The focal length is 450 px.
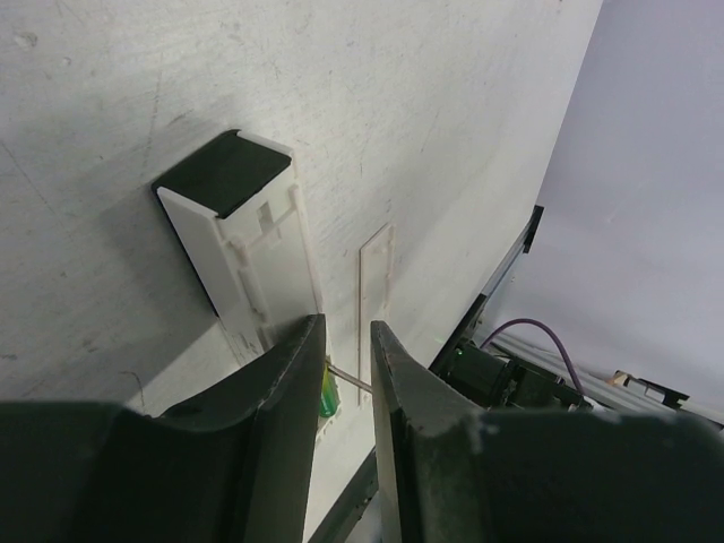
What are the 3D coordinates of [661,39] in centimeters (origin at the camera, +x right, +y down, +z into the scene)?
(33.0, -26.0, 48.2)

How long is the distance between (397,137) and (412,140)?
0.68 inches

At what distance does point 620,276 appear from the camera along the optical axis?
679mm

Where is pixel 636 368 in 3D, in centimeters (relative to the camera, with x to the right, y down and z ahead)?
(47.8, 15.8, 76.1)

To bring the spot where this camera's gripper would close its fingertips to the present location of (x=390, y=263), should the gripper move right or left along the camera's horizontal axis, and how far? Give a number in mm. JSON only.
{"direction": "right", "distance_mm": 22}

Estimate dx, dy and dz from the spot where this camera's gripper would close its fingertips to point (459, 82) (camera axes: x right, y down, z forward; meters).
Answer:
(0.057, -0.119, 0.083)

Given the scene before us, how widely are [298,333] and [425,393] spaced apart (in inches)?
2.02

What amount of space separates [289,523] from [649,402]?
861mm

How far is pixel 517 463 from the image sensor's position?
3.1 centimetres

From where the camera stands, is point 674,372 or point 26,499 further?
point 674,372

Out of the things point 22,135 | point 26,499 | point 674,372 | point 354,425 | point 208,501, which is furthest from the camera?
point 674,372

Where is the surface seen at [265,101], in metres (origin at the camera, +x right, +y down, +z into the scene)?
(-0.026, -0.049, 0.123)

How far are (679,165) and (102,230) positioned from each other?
64.9 centimetres

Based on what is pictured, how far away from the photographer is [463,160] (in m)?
0.288

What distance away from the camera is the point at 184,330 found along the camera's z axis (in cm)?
13.4

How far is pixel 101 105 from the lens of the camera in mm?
87

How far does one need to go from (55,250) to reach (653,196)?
2.220 feet

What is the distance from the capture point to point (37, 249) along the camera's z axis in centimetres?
8.8

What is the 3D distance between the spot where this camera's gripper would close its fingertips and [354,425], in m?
0.206

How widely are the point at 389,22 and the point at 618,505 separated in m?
0.166

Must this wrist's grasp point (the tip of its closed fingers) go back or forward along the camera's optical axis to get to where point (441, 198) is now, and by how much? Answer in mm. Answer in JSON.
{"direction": "forward", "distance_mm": 135}

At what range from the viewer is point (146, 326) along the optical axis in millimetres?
121

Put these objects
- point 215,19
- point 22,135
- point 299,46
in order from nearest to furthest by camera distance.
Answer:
point 22,135 < point 215,19 < point 299,46

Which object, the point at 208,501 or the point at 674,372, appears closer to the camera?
the point at 208,501

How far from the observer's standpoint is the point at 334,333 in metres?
0.228

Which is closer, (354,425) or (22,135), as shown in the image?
(22,135)

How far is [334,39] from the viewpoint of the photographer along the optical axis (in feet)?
0.448
